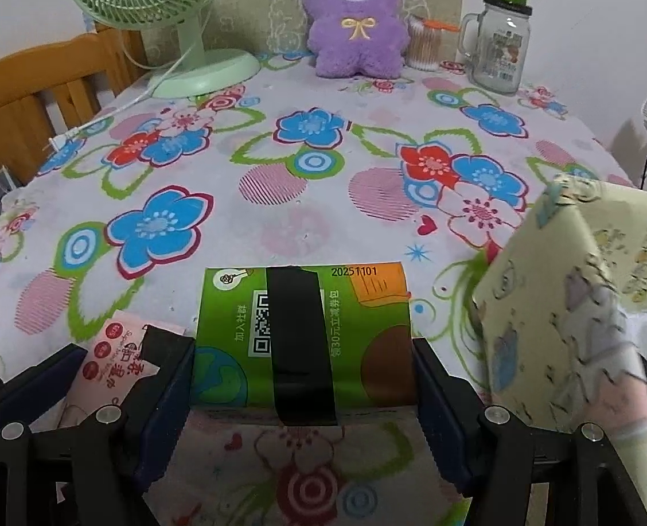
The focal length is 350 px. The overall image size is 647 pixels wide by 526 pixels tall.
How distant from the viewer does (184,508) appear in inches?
4.79

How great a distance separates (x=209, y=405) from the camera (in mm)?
97

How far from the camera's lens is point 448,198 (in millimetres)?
257

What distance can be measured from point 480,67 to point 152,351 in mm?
512

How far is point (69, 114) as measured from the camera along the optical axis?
1.821 ft

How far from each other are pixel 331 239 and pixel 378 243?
0.03m

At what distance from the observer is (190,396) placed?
9.7cm

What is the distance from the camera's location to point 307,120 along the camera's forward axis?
340 millimetres

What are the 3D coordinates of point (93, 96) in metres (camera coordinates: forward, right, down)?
(0.549, -0.463, -0.338)

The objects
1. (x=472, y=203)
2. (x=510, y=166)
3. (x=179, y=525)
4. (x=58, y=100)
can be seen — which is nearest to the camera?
(x=179, y=525)

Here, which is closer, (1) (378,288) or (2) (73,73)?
(1) (378,288)

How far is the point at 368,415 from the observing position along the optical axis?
0.10 m

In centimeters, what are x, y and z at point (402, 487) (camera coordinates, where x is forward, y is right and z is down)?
(13.1, 3.6, 10.0)

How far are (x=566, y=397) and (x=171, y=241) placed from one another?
238 mm

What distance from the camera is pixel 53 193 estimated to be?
27.6 centimetres

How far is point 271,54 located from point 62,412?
579mm

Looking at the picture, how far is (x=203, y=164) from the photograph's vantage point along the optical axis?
29.1 centimetres

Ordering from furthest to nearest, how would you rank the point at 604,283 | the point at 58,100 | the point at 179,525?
1. the point at 58,100
2. the point at 179,525
3. the point at 604,283

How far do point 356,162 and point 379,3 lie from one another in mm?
278

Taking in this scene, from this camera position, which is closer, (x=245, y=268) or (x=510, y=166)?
(x=245, y=268)

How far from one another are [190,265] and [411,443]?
166mm

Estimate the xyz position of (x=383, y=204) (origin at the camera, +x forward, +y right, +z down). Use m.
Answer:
(0.252, 0.044, -0.042)

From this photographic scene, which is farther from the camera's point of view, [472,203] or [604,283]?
[472,203]
